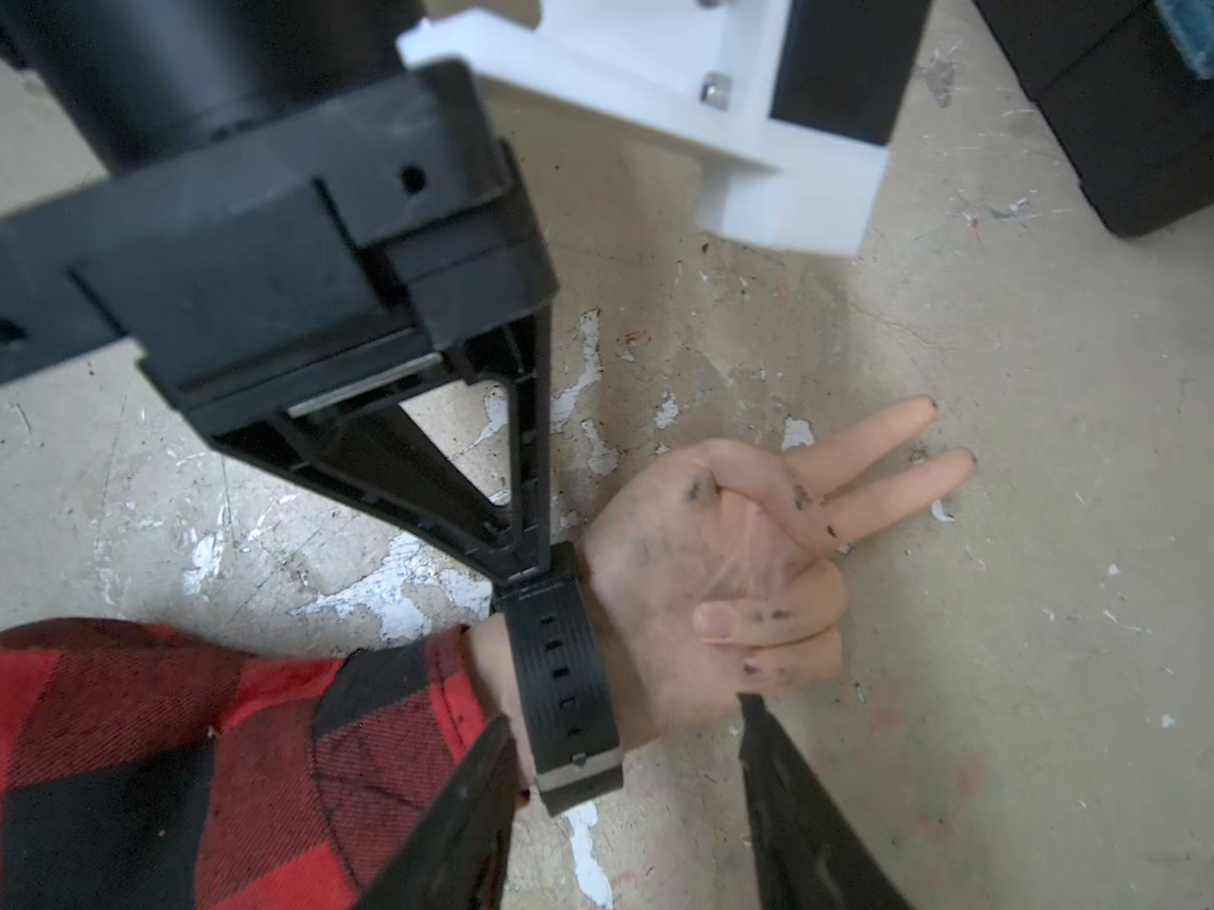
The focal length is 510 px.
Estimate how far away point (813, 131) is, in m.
0.094
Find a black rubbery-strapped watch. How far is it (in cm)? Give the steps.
Position in the image: (551, 636)
Opposite edges: (518, 687), (604, 668)
Size in the image = sqrt((604 - 518)**2 + (687 - 668)**2) = 88 px
True size ~ 2.2 cm
Distance = focal length * true size / size in the image = 510 * 2.2 / 88 = 12.8 cm
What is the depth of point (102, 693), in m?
0.127
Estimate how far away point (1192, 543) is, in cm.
27.9
